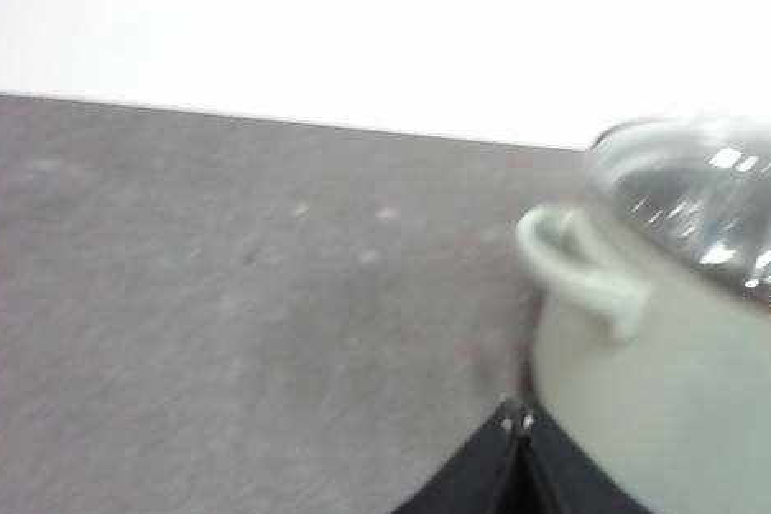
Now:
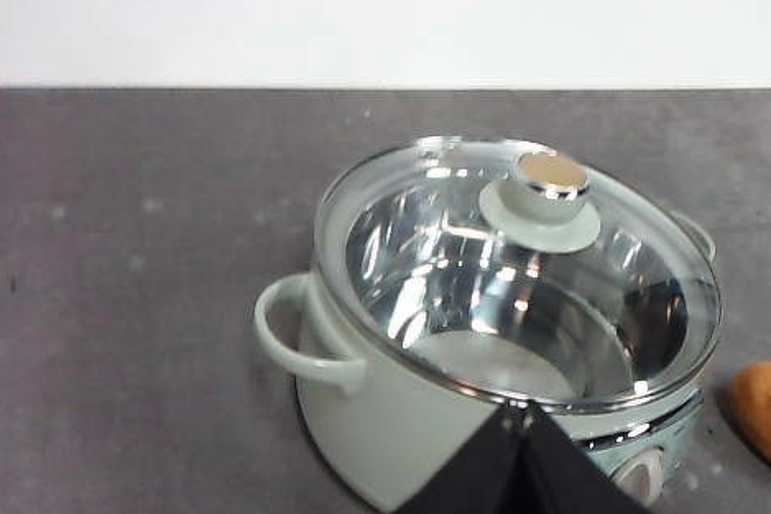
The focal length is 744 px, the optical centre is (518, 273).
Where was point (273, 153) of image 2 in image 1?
[507, 187]
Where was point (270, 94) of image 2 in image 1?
[506, 144]
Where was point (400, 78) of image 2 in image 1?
hidden
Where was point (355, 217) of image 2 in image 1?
[623, 170]
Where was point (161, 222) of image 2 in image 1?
[396, 227]
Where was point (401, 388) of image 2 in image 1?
[696, 321]
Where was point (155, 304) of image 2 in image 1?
[382, 292]
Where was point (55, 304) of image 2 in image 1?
[286, 279]
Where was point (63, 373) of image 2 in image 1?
[284, 337]
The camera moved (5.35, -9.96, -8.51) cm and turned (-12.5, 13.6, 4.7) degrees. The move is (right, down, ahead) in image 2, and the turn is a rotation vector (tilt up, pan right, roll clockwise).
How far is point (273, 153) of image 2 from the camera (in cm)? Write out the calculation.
Match in image 1: (507, 187)
Lens distortion: small
Corrected for the turn = (507, 187) rotated by (12.5, -13.6, -4.7) degrees = (306, 18)
Disparity in y = 18 − 153 = -135 px
Pixels from centre = 18 − 273 = -255 px
Depth = (focal length × move down − pixels from centre × move ahead) ÷ disparity = (744 × (-9.96) − (-255) × (-8.51)) ÷ (-135) = (-7410.24 − 2170.05) ÷ (-135) = -9580.29 ÷ (-135) = 71.0 cm
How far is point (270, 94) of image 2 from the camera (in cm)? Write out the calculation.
Match in image 1: (506, 144)
Lens distortion: small
Corrected for the turn = (506, 144) rotated by (12.5, -13.6, -4.7) degrees = (299, -32)
Disparity in y = -32 − 94 = -126 px
Pixels from centre = -32 − 273 = -305 px
Depth = (focal length × move down − pixels from centre × move ahead) ÷ disparity = (744 × (-9.96) − (-305) × (-8.51)) ÷ (-126) = (-7410.24 − 2595.55) ÷ (-126) = -10005.79 ÷ (-126) = 79.4 cm
